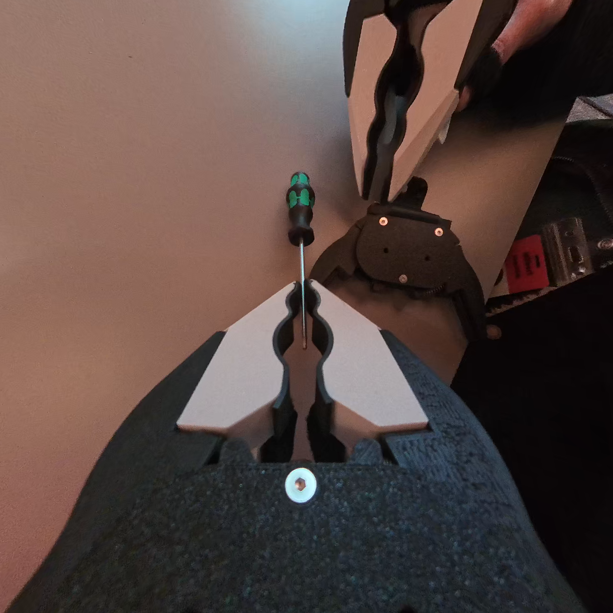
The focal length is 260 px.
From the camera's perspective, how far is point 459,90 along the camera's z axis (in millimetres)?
142

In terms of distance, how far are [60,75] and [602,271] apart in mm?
466

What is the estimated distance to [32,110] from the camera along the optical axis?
202mm

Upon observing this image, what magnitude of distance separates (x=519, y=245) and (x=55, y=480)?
390mm

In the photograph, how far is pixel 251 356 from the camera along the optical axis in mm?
84

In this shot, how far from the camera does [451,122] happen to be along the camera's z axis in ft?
0.77

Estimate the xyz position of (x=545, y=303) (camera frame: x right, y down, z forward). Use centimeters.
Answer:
(20.0, -0.3, 21.5)

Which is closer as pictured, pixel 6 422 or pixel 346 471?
pixel 346 471

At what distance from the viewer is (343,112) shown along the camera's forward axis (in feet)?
0.75

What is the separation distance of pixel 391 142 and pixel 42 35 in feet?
1.00

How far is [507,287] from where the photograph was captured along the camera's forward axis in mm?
228

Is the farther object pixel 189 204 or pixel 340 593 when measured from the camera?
pixel 189 204

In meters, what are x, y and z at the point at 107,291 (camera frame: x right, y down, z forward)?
(-0.142, -0.011, 0.183)

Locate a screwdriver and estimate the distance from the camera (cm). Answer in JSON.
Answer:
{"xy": [300, 205], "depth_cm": 16.8}

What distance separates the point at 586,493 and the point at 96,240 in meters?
0.38

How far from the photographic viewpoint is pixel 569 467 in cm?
17.5

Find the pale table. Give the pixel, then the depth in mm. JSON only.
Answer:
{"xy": [132, 166], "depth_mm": 202}

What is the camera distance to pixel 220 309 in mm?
188

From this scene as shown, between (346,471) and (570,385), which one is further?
(570,385)

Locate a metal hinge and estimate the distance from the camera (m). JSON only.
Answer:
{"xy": [563, 245], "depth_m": 0.223}

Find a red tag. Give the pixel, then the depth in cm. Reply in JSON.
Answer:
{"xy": [527, 265], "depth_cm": 22.7}
